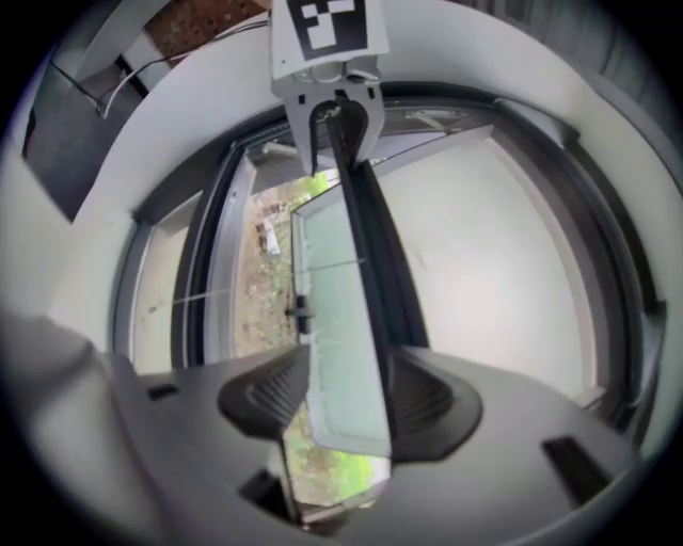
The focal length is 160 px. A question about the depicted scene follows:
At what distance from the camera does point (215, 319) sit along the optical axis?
21.7 centimetres

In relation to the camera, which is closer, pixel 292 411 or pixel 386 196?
pixel 292 411

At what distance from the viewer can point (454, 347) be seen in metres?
0.289

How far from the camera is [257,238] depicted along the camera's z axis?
1682mm

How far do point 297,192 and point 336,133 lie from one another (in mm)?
2206

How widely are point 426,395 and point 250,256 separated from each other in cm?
180.4

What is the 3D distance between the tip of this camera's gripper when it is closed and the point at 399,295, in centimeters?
6.6

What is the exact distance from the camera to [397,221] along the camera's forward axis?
428mm

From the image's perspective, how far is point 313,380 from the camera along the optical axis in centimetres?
40.3

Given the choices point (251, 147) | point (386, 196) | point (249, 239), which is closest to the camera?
point (251, 147)

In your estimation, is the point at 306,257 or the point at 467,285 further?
the point at 306,257

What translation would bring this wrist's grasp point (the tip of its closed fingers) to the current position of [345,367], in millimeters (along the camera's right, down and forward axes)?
(10, 213, 285)

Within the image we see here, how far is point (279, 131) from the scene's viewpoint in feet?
1.013

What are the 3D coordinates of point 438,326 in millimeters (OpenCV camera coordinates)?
(209, 130, 317)

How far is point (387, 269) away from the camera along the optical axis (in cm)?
14.2

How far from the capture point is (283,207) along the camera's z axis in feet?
6.792

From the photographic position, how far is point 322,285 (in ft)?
1.615

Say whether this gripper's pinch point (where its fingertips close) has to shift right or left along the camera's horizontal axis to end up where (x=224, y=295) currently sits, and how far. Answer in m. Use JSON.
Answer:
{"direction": "left", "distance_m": 0.225}

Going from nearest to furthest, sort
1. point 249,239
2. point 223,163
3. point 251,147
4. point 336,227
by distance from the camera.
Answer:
point 223,163
point 251,147
point 336,227
point 249,239

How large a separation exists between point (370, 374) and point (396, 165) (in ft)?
2.010

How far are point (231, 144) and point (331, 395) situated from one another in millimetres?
755

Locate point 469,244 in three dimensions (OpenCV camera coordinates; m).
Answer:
(0.294, -0.056, 0.321)

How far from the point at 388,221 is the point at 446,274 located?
0.268 meters

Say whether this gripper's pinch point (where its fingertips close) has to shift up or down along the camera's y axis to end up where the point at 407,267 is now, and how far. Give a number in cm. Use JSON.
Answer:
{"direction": "up", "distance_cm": 5.4}

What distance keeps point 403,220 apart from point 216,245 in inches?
17.22

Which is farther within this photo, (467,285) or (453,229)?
(453,229)

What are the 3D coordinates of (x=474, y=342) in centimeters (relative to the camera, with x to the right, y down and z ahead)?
(27.9, 15.9, 27.0)
